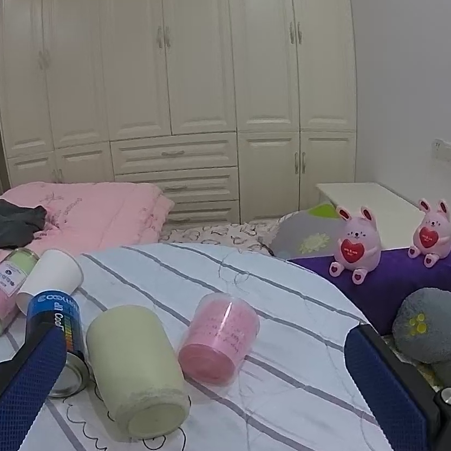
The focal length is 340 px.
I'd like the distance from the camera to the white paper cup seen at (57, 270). 39.6 centimetres.
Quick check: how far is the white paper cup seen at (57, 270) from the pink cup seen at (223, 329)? 23.3 centimetres.
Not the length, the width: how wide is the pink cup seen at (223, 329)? 5.8 centimetres.
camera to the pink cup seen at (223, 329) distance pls 28.8 centimetres.
